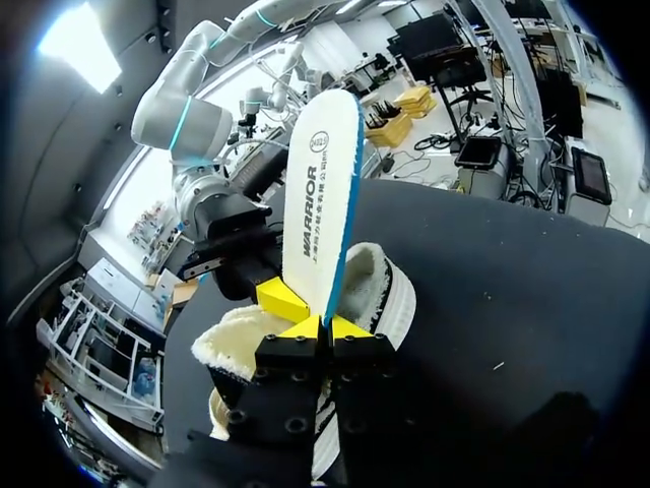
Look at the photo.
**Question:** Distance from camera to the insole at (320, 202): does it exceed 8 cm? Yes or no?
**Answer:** Yes

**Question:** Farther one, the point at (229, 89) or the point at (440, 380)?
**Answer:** The point at (229, 89)

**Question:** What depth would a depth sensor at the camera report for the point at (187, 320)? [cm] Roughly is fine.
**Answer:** 47 cm

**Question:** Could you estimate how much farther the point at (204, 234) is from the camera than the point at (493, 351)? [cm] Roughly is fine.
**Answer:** 10 cm

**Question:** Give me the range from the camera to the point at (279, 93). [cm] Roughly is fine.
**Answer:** 108 cm

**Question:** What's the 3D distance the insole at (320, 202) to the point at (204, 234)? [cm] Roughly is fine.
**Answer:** 15 cm

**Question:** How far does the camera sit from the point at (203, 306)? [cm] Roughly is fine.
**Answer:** 44 cm

